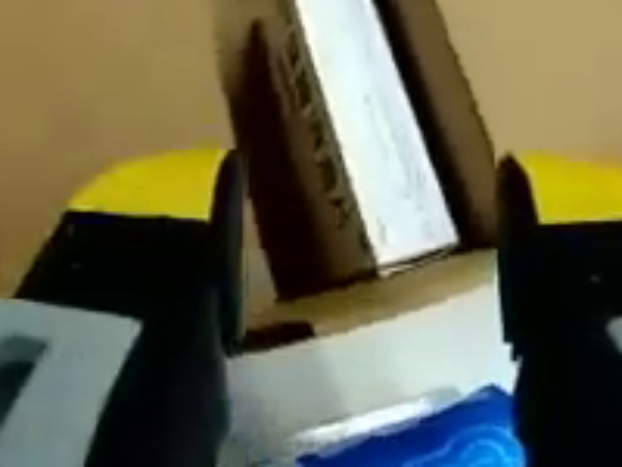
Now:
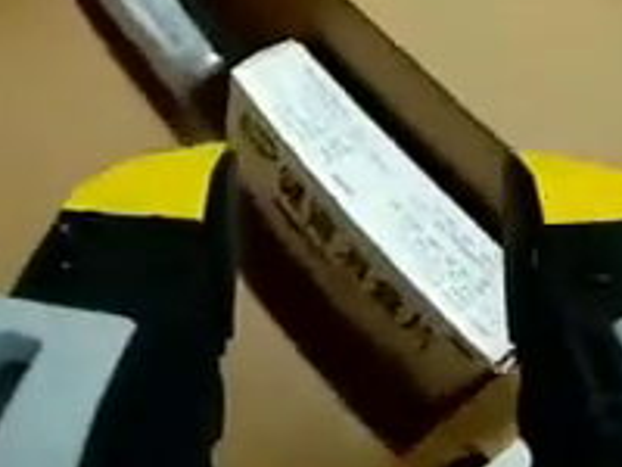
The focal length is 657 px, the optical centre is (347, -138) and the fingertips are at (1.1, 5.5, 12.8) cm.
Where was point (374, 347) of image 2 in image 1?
[302, 206]
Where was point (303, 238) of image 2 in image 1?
[288, 95]
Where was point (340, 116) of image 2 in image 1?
[352, 2]
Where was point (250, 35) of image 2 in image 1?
out of view
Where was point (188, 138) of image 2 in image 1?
out of view
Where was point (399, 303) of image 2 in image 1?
[334, 182]
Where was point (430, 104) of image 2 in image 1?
[430, 26]
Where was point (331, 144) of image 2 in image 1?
[334, 24]
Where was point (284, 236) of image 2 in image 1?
[277, 88]
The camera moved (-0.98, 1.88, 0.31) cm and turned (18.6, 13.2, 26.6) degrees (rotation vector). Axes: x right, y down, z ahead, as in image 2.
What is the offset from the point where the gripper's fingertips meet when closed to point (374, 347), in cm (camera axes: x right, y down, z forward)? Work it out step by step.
Same point in image 1: (302, 206)
Lens distortion: too large to triangulate
Estimated depth ≈ 16.6 cm
Right of the camera ≈ 0.8 cm
Down from the camera ≈ 15.3 cm
Offset = (right, down, depth) - fingertips = (0.8, 15.3, 16.6) - (1.1, 5.5, 12.8) = (-0.3, 9.8, 3.8) cm
Between the fingers? no
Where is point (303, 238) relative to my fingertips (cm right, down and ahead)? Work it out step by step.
Same point in image 1: (288, 95)
Lens distortion: too large to triangulate
Estimated depth ≈ 18.3 cm
Right of the camera ≈ -1.4 cm
Down from the camera ≈ 11.9 cm
Offset = (right, down, depth) - fingertips = (-1.4, 11.9, 18.3) - (1.1, 5.5, 12.8) = (-2.5, 6.4, 5.5) cm
Between the fingers? no
